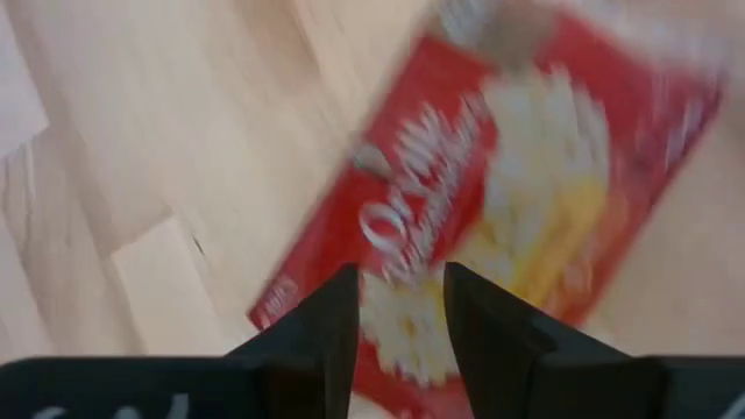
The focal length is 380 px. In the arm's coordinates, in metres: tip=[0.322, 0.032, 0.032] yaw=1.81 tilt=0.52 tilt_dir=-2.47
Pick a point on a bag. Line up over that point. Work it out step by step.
Bag: pixel (489, 221)
Going straight down, the gripper lands at: (414, 273)
Offset right in the picture ≈ 0.026 m
Offset up in the picture ≈ 0.018 m
Picture right, in the arm's axes = (cos(yaw), sin(yaw)) = (cos(1.81), sin(1.81)) = (-0.237, 0.972)
Picture up, in the arm's axes = (-sin(yaw), cos(yaw)) = (-0.972, -0.237)
Move = offset right × picture right + offset up × picture up = 0.026 × (-0.237, 0.972) + 0.018 × (-0.972, -0.237) = (-0.024, 0.021) m
Goal = tip + move = (0.322, 0.032) + (-0.024, 0.021) = (0.298, 0.053) m
Length of the move = √((-0.024)² + 0.021²) = 0.032 m
Lined up to begin with (within 0.02 m)? 0.032 ≥ 0.02, so no
